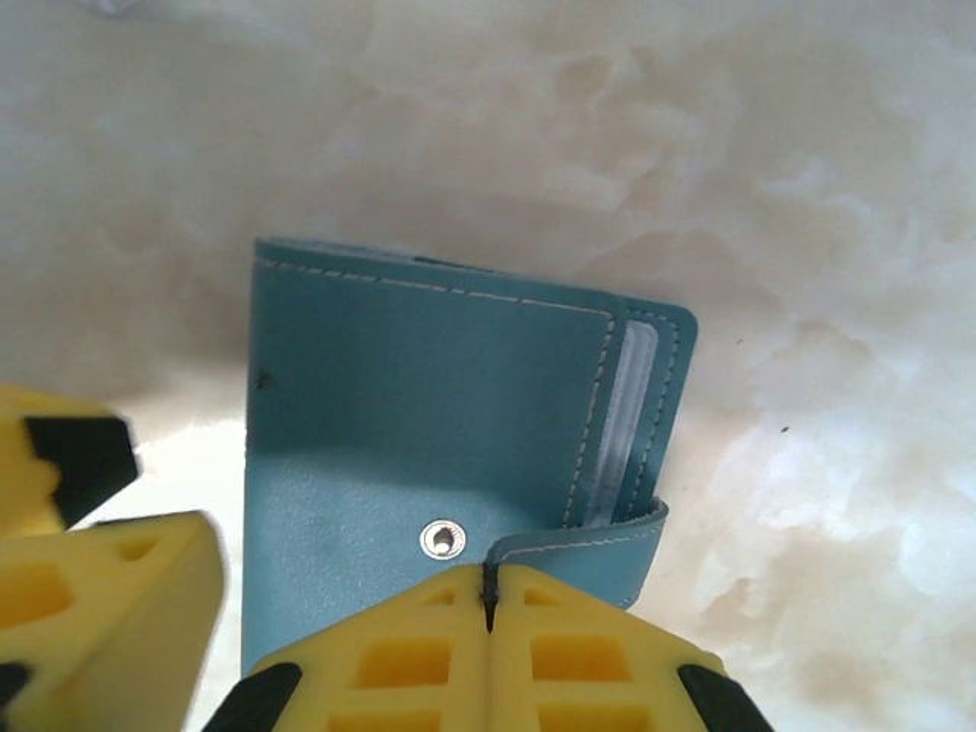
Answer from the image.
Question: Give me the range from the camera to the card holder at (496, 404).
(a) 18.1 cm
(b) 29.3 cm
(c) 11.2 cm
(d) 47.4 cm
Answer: c

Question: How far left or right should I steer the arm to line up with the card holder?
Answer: Right: 0.1 cm.

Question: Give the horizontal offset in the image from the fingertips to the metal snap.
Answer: Left: 1.0 cm.

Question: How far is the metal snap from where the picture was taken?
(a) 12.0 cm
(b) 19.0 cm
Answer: a

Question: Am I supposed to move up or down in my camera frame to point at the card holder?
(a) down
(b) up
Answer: b

